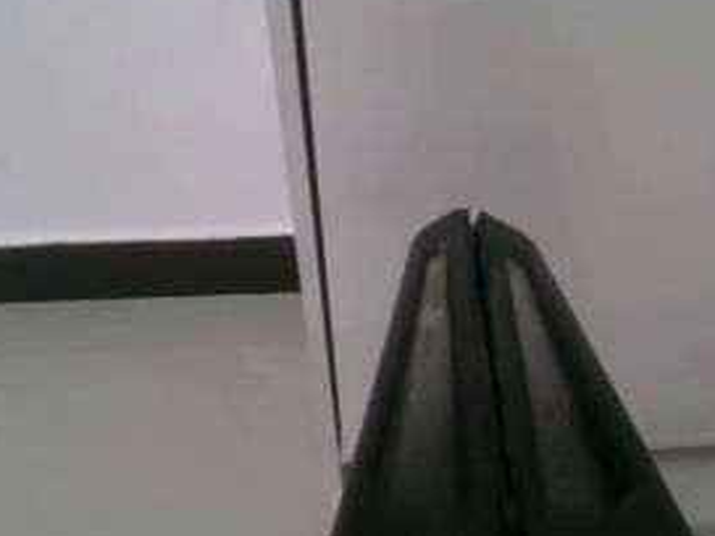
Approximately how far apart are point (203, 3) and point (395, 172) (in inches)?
9.87

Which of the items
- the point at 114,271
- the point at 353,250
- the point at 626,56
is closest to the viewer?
the point at 626,56

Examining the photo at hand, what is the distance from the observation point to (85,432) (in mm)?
602

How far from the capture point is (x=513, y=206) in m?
0.317

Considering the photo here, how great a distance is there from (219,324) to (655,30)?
0.449 m

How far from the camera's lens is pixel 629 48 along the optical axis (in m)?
0.268

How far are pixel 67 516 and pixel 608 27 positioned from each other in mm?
470

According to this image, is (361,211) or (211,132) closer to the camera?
(361,211)

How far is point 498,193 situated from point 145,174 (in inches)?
13.29

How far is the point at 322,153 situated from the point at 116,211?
0.348 meters

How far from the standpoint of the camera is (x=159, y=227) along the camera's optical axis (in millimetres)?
617

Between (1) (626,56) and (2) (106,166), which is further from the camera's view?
(2) (106,166)

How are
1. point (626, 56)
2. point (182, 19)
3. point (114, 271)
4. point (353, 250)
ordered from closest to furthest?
point (626, 56)
point (353, 250)
point (182, 19)
point (114, 271)

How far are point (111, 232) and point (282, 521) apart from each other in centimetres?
23.6

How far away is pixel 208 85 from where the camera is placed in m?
0.538

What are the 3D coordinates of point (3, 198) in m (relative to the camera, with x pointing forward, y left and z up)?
(0.598, 0.242, 0.048)

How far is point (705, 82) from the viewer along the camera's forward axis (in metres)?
0.277

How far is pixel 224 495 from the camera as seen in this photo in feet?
1.877

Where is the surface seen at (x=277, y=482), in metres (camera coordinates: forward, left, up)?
(0.576, 0.054, -0.144)

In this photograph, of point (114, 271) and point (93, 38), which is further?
point (114, 271)

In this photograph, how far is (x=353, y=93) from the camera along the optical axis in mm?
278

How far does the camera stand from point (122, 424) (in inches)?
23.77

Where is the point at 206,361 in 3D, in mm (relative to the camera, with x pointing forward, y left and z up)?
(631, 110, -68)
